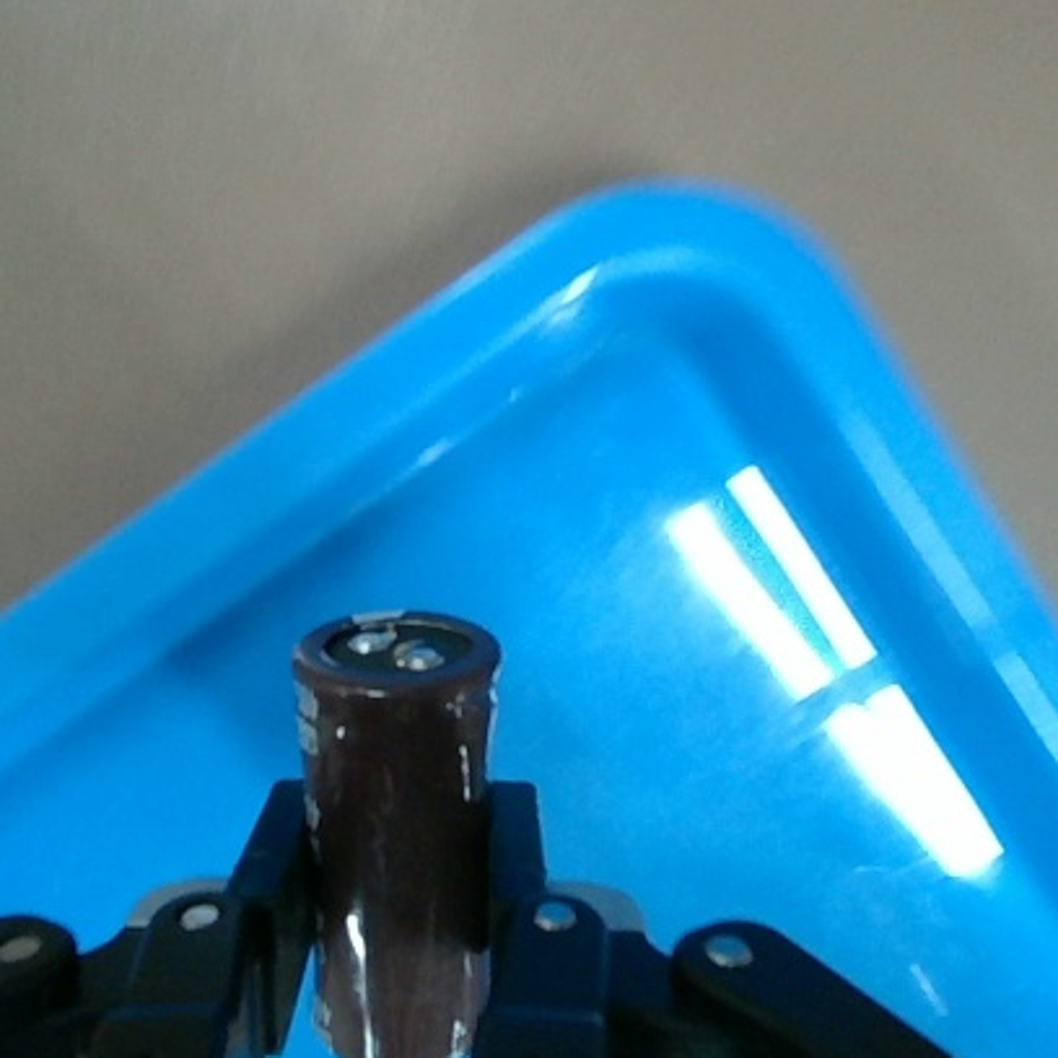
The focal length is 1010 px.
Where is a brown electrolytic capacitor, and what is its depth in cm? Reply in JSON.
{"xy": [390, 683], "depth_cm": 13.1}
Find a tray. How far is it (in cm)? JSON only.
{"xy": [805, 709], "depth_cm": 20.5}
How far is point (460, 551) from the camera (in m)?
0.199
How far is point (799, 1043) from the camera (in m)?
0.095
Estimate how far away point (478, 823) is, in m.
0.139
